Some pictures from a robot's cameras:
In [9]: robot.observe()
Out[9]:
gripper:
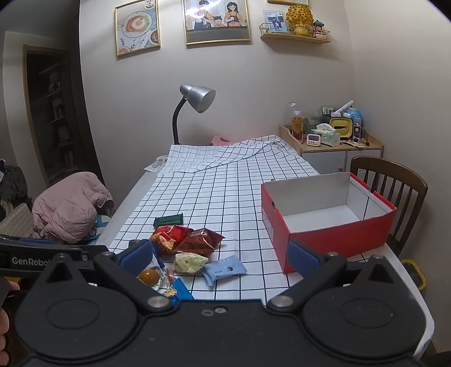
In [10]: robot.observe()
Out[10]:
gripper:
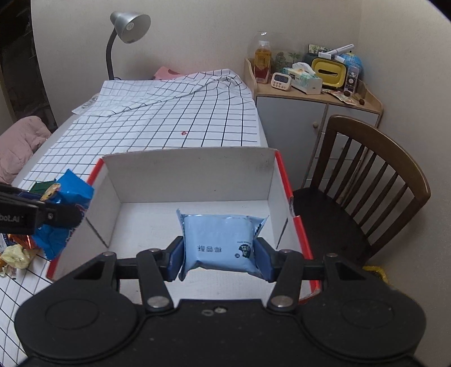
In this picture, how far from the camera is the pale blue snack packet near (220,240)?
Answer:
roughly 13.4 cm
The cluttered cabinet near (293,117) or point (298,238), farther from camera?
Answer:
the cluttered cabinet near (293,117)
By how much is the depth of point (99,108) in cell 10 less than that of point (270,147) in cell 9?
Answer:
35.8 cm
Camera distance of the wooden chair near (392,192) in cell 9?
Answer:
roughly 79.4 cm
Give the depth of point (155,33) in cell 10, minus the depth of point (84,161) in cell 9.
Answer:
-171.2 cm
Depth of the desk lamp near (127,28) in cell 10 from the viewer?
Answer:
roughly 53.1 cm
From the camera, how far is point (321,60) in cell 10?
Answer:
roughly 71.6 cm
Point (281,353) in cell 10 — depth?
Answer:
roughly 3.7 cm
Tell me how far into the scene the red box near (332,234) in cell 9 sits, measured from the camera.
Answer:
roughly 34.9 cm
